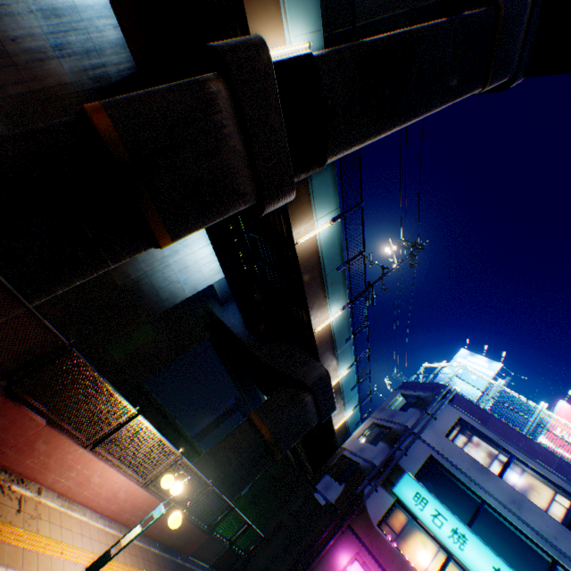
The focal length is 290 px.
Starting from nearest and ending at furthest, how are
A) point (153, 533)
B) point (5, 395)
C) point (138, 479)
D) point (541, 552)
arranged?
1. point (5, 395)
2. point (138, 479)
3. point (153, 533)
4. point (541, 552)

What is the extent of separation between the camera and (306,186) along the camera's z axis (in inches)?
410

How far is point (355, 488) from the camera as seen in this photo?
15117 millimetres

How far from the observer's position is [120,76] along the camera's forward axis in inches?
504

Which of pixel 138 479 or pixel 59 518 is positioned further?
pixel 138 479

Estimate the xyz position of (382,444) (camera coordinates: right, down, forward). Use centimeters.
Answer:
(566, 931, 1669)

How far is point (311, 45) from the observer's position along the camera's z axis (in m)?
8.31

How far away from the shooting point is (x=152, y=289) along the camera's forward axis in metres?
17.4

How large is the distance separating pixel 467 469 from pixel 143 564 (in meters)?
15.1

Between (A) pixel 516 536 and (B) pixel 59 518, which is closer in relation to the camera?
(B) pixel 59 518

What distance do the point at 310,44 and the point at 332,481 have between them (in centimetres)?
2026

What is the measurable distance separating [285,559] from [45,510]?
12447 millimetres

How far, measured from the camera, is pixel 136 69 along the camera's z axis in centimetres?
1303

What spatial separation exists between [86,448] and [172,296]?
496 inches

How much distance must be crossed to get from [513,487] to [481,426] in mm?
2891

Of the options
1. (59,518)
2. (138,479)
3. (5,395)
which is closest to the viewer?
(5,395)

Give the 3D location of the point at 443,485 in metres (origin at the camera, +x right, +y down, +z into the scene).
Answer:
(8.30, 10.50, 14.97)

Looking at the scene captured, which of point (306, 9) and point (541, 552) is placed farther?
point (541, 552)

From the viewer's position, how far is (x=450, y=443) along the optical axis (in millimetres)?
15812

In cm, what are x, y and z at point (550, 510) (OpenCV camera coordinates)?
(1247, 1058, 1341)

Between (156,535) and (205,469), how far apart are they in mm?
3996

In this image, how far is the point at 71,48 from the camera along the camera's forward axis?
1157 cm

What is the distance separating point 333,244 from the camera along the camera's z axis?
41.0ft
